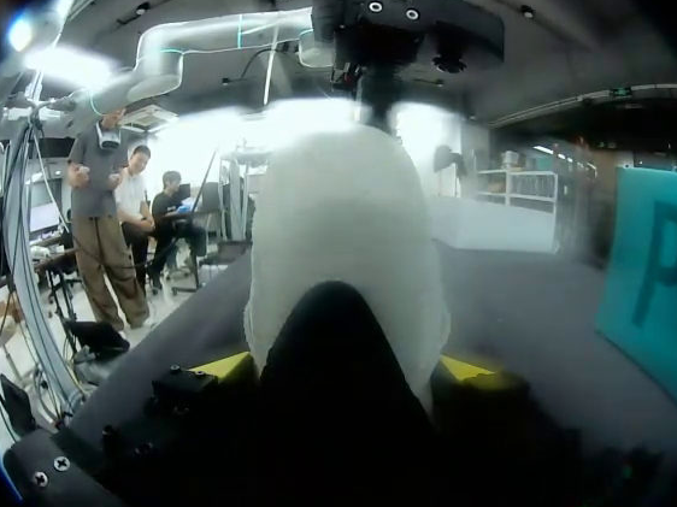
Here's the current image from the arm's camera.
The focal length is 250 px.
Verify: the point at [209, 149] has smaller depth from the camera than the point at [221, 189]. No.
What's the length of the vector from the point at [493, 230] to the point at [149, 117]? About 4.68 m.
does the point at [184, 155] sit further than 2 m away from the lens Yes.
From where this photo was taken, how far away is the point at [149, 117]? About 2.83 m.
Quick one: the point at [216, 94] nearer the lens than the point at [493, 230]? No.
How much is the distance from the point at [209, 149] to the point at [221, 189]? About 2.45 m.
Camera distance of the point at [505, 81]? About 2.69 m.
